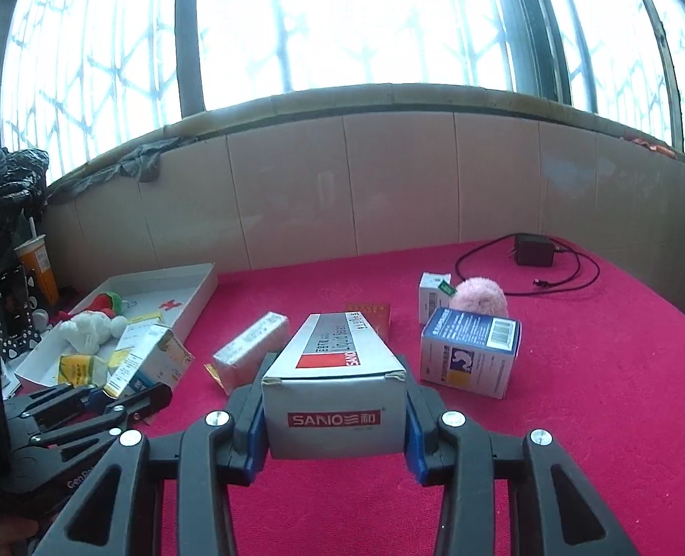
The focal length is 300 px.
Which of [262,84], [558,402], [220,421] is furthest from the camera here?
[262,84]

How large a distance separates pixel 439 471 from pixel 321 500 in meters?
0.149

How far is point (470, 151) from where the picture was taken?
1.604 ft

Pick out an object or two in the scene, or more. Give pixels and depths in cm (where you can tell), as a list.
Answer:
- grey SANIO box (339, 377): 8.2 cm
- pink fluffy ball (479, 298): 25.7 cm
- wrapped white box (250, 350): 23.4 cm
- small white box (433, 293)

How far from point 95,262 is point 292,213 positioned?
0.480 meters

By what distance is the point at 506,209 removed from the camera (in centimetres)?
53.5

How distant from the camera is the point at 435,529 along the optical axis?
0.133 meters

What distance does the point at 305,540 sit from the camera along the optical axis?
0.446 feet

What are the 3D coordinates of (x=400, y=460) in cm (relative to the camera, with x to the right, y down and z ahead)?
(4.3, 13.2, 18.9)

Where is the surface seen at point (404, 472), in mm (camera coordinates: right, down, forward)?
(45, 136, 179)

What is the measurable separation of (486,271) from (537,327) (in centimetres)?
16.0

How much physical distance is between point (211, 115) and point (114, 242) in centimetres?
33.5

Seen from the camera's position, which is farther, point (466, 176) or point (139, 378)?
point (466, 176)

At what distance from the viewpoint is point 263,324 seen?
0.264 meters

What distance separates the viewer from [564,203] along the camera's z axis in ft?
1.750

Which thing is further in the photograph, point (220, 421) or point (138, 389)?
point (138, 389)

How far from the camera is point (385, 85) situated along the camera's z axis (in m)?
0.472

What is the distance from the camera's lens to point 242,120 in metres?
0.473
